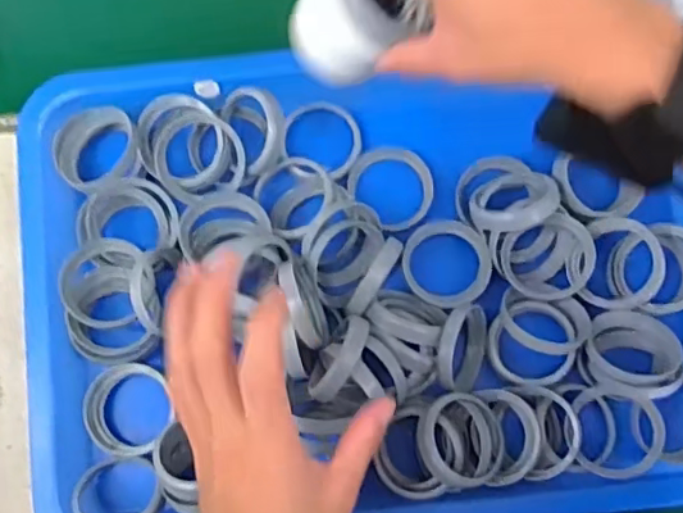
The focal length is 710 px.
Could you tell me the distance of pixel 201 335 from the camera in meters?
0.305

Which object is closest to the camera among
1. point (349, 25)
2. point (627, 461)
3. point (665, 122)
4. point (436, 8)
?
point (665, 122)

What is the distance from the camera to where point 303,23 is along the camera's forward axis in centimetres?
38.8

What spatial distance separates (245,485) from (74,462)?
0.685ft

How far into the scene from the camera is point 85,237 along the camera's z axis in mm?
477

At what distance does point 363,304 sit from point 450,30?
0.595 ft

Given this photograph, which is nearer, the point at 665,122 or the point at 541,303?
the point at 665,122

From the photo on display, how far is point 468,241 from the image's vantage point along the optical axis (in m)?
0.494

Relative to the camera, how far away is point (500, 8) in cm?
32.1

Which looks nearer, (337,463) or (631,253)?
(337,463)

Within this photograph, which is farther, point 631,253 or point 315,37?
point 631,253

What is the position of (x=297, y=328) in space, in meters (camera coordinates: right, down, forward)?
(-0.027, 0.046, 0.437)

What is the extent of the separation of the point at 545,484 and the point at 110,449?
0.285m

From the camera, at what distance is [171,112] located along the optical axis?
0.498 metres

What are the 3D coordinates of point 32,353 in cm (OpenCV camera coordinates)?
(-19.9, 6.3, 45.6)

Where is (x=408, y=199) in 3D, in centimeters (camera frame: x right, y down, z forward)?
(4.8, -3.9, 51.9)

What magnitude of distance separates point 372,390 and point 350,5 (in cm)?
21.3

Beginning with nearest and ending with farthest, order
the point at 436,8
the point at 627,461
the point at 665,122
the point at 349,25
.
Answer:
the point at 665,122 → the point at 436,8 → the point at 349,25 → the point at 627,461

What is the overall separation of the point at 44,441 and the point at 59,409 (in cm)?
2.2

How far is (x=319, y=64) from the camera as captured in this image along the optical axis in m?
0.393

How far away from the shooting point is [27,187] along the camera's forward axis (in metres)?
0.482

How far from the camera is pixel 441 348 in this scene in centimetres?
44.3

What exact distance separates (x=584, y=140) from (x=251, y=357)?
203mm
